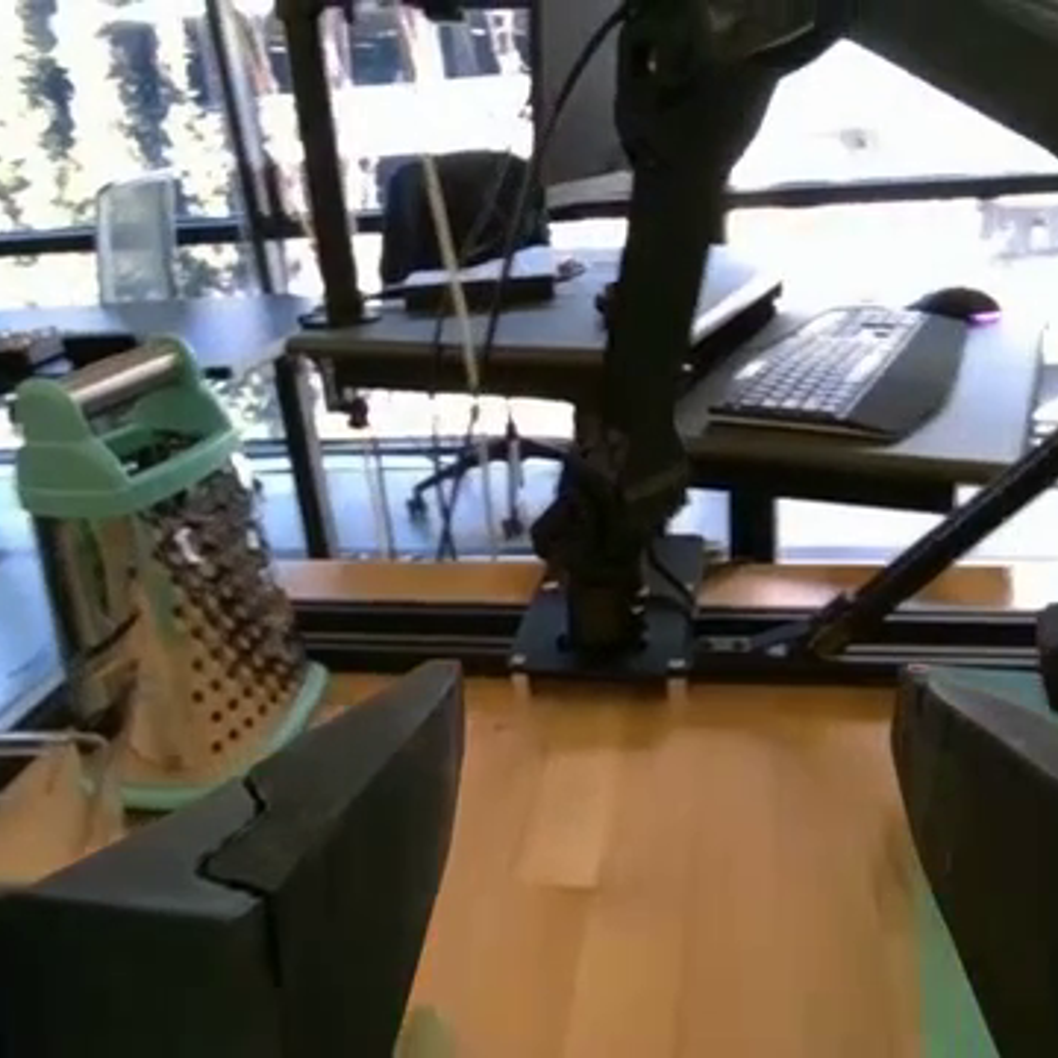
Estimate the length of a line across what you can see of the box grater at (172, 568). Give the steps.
Real span ≈ 12.2 cm
Opposite edges: (56, 610), (263, 536)
Span in the image = sqrt((263 - 56)^2 + (610 - 536)^2) = 220 px
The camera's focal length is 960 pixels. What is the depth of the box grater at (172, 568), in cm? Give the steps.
Depth = focal length * real span / span in the image = 960 * 12.2 / 220 = 53.2 cm
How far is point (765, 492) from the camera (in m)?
0.879
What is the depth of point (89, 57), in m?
3.211
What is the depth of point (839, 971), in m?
0.437
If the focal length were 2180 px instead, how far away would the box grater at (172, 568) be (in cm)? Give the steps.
Depth = focal length * real span / span in the image = 2180 * 12.2 / 220 = 120.9 cm
